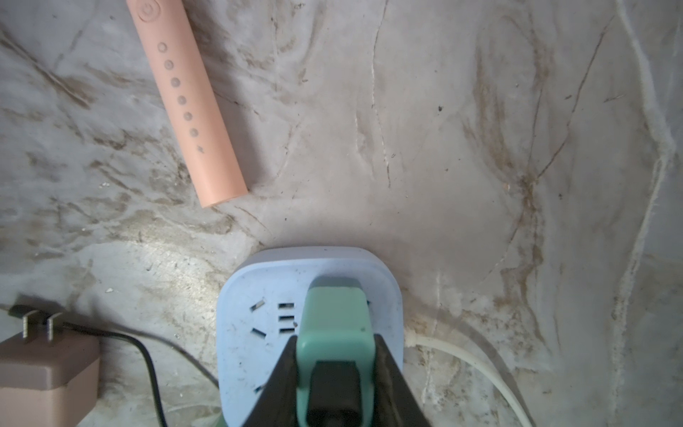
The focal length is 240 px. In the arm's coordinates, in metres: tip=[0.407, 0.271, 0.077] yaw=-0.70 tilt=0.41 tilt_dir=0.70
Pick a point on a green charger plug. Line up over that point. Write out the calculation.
Green charger plug: at (336, 325)
Where the gripper would land: (331, 292)
Gap right in the picture ≈ -0.001 m
Gap up in the picture ≈ 0.016 m, after correcting for the viewing angle (in raw pixels, the point is below the landing spot)
Picture right, in the arm's axes = (cos(yaw), sin(yaw)) = (cos(-0.70), sin(-0.70)) = (0.765, -0.644)
Picture up, in the arm's axes = (-sin(yaw), cos(yaw)) = (0.644, 0.765)
Move = gap right · picture right + gap up · picture up = -0.001 · (0.765, -0.644) + 0.016 · (0.644, 0.765) = (0.010, 0.013) m
Goal = tip + move = (0.407, 0.271) + (0.010, 0.013) = (0.417, 0.284) m
Length of the move = √(0.010² + 0.013²) = 0.016 m
Lined up to begin with (within 0.02 m)? 0.016 < 0.02, so yes
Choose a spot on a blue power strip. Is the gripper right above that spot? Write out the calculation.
Blue power strip: at (254, 333)
Where the gripper would land: (331, 292)
Gap right in the picture ≈ -0.040 m
Gap up in the picture ≈ -0.008 m
Picture right, in the arm's axes = (cos(yaw), sin(yaw)) = (cos(-0.70), sin(-0.70)) = (0.765, -0.644)
Picture up, in the arm's axes = (-sin(yaw), cos(yaw)) = (0.644, 0.765)
Move = gap right · picture right + gap up · picture up = -0.040 · (0.765, -0.644) + (-0.008) · (0.644, 0.765) = (-0.036, 0.020) m
Goal = tip + move = (0.407, 0.271) + (-0.036, 0.020) = (0.371, 0.291) m
Length of the move = √((-0.036)² + 0.020²) = 0.041 m
Lined up (within 0.02 m)? 0.041 ≥ 0.02, so no
